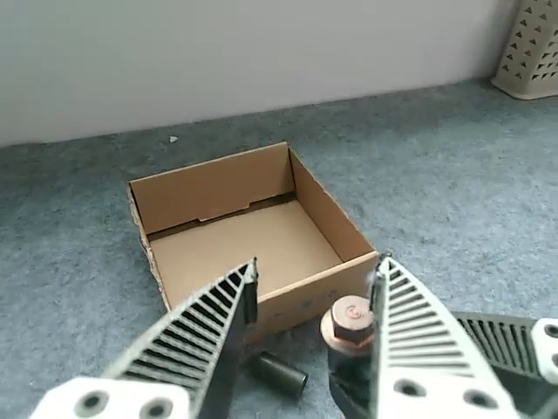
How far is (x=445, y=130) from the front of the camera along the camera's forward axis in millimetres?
506

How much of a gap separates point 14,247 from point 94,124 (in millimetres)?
178

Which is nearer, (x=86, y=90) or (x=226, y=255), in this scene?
(x=226, y=255)

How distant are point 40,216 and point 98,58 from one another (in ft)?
0.575

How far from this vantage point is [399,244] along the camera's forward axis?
361 millimetres

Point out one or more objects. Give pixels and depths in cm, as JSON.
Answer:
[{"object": "box", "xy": [340, 275], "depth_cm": 27.8}, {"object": "loose black sleeve", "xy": [281, 373], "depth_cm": 25.8}]

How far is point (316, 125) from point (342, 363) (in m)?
0.407

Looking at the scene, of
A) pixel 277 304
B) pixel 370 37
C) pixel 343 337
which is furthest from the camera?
pixel 370 37

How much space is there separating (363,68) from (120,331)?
17.31 inches

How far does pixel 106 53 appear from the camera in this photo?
0.417 meters

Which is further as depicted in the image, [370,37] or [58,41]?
[370,37]

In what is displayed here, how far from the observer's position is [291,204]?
1.284ft

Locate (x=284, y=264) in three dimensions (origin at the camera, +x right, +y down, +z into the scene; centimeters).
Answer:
(0.5, 4.8, 33.8)

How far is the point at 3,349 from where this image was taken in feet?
0.905

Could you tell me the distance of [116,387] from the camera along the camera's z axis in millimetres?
75

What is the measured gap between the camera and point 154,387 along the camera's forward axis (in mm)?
76

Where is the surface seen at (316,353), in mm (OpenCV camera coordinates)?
(27, 104, 283)

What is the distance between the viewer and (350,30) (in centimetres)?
49.5
